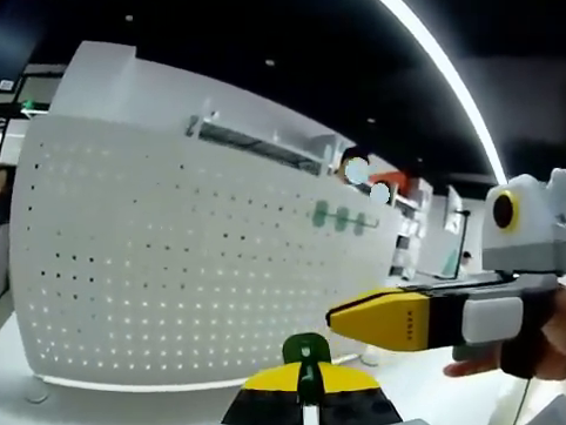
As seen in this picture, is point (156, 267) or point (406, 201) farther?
point (406, 201)

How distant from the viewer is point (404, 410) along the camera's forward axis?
0.989ft

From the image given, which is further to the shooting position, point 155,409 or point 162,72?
point 162,72

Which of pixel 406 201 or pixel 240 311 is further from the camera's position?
pixel 406 201

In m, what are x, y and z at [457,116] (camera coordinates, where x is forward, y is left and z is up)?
(2.500, -2.199, 1.347)

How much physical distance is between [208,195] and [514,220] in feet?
1.053

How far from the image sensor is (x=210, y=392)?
0.313m

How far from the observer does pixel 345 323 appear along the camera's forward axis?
106 mm

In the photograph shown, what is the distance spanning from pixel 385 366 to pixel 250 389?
557 millimetres

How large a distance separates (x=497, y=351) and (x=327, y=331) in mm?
371

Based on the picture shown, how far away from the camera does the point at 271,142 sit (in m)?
2.603

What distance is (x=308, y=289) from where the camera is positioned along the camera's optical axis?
41.4 cm

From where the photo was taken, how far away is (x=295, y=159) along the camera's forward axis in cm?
309.4

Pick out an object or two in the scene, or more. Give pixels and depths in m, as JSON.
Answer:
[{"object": "small green hook", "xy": [305, 350], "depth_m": 0.112}, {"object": "white pegboard", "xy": [196, 275], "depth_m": 0.315}]

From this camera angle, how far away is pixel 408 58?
1887mm

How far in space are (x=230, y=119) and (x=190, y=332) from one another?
9.404ft

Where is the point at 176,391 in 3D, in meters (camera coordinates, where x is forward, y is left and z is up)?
(0.291, 0.177, -0.270)

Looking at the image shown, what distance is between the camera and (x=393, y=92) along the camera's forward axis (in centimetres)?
248.3
